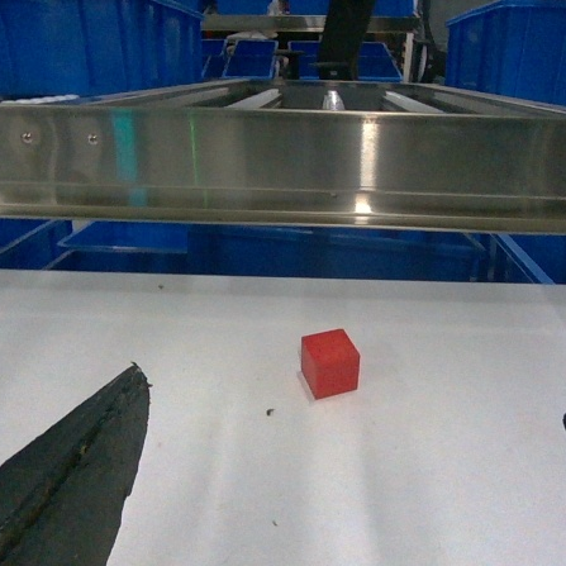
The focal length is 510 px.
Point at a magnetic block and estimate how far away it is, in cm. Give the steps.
Position in the image: (331, 362)
Opposite edges: (322, 332), (338, 393)
Size in the image = sqrt((338 - 322)**2 + (393 - 332)**2) = 63 px
Actual size ~ 4.7 cm
Depth = focal length * actual size / size in the image = 510 * 4.7 / 63 = 38.0 cm
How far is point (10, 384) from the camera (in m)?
0.387
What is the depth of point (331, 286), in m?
0.514
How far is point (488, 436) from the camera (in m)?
0.353
